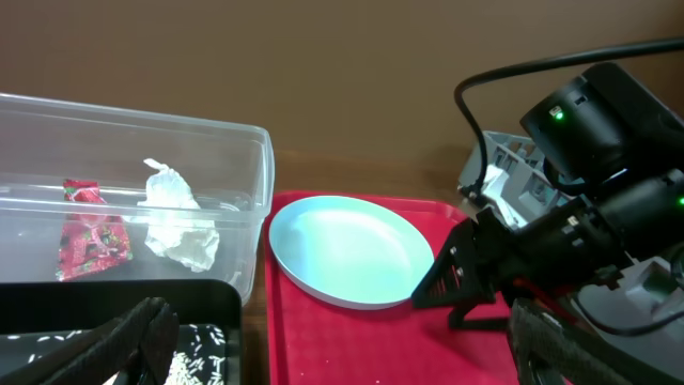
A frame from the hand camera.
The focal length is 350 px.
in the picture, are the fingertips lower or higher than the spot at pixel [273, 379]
higher
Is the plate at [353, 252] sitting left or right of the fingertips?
right
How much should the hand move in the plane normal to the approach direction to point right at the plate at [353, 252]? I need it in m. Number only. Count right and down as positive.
(0.012, 0.164)
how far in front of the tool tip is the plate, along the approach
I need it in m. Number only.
0.257
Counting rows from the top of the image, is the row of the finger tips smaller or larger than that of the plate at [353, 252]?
larger
